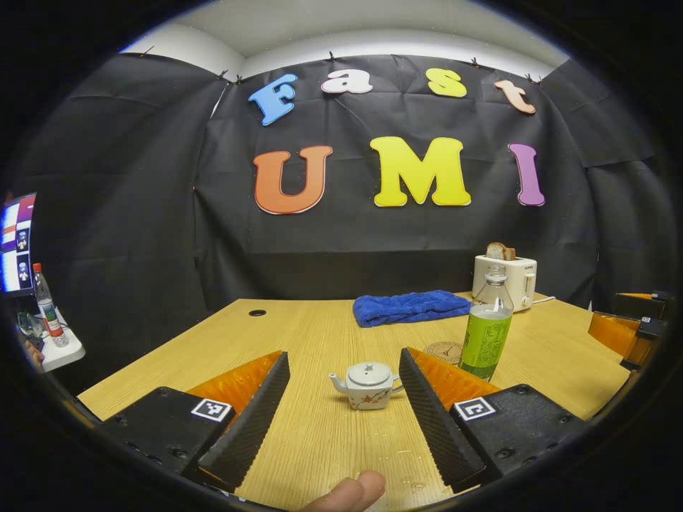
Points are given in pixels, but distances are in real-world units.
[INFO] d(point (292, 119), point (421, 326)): 0.962 m.
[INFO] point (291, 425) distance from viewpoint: 0.196 m.
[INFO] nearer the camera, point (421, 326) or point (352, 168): Point (421, 326).
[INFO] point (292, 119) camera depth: 0.770 m.
